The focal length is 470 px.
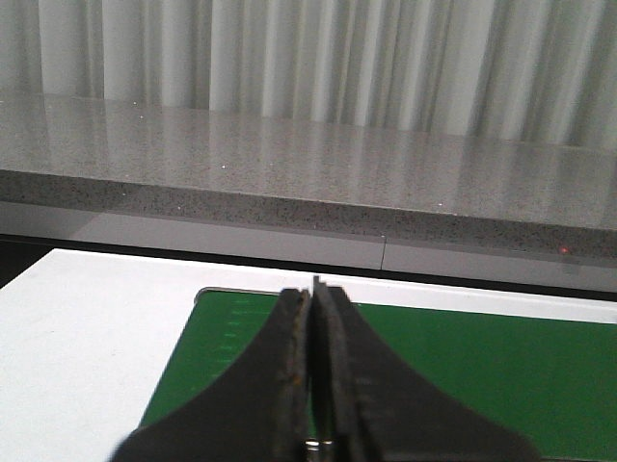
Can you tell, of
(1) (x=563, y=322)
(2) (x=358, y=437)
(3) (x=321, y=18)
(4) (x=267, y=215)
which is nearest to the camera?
(2) (x=358, y=437)

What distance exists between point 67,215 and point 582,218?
64.0cm

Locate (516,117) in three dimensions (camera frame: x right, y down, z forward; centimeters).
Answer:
(49.3, -21.9, 113.3)

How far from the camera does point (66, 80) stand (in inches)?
44.37

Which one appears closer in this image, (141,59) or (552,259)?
(552,259)

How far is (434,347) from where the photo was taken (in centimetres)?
34.9

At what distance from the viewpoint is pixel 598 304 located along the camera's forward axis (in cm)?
58.1

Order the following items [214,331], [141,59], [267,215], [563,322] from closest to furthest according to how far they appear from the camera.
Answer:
1. [214,331]
2. [563,322]
3. [267,215]
4. [141,59]

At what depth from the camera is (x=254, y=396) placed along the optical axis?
6.8cm

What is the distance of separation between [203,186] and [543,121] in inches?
35.57

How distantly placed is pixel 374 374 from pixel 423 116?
112.6cm

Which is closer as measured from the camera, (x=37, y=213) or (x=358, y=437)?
(x=358, y=437)

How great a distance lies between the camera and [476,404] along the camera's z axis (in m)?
0.296

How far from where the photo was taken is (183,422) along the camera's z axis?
0.061m

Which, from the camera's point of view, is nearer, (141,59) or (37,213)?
(37,213)

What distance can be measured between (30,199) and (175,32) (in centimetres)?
62.3

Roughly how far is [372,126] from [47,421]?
36.88 inches

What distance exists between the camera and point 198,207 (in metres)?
0.576

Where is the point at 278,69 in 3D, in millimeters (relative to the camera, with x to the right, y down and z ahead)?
(-72, -323, 1094)

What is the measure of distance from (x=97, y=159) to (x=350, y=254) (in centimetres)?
36.6

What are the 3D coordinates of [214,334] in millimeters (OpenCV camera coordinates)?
(-69, 91, 344)

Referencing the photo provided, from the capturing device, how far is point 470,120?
112.4 cm

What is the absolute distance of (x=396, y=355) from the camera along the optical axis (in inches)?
3.20
